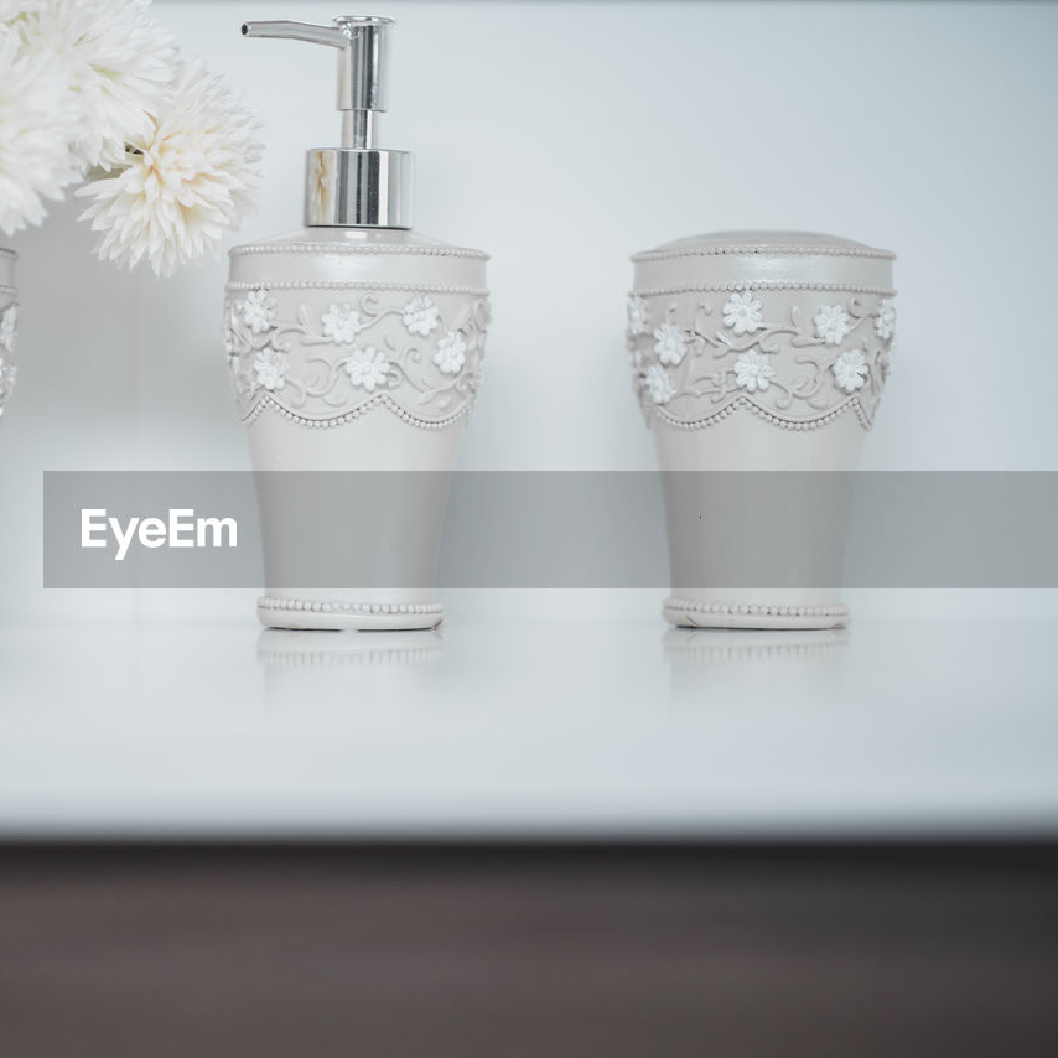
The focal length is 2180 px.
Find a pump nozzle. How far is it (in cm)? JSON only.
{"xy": [359, 103], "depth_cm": 65.9}
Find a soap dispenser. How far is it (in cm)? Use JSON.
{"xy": [353, 368], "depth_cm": 63.3}
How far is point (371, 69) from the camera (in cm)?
66.1
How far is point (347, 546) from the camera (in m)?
0.64
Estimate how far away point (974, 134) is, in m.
0.74
